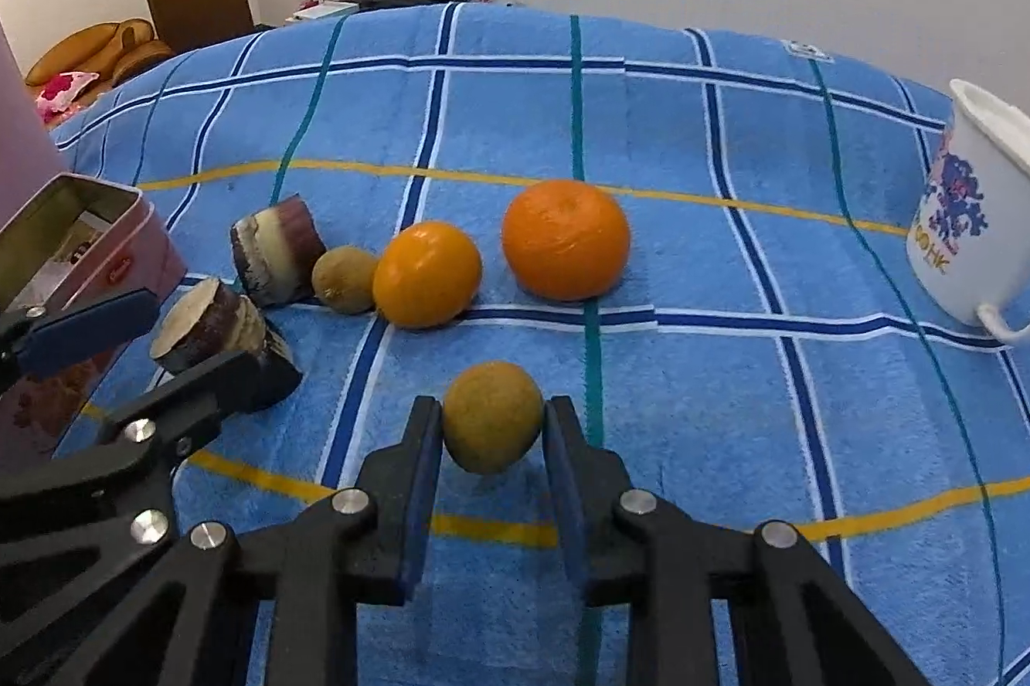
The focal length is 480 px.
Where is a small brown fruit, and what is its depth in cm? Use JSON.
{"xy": [493, 414], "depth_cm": 10.8}
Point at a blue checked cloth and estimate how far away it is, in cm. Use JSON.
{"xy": [715, 375], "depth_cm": 14.5}
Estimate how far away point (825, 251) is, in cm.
18.1
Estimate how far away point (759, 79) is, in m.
0.22
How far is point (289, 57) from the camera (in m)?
0.27
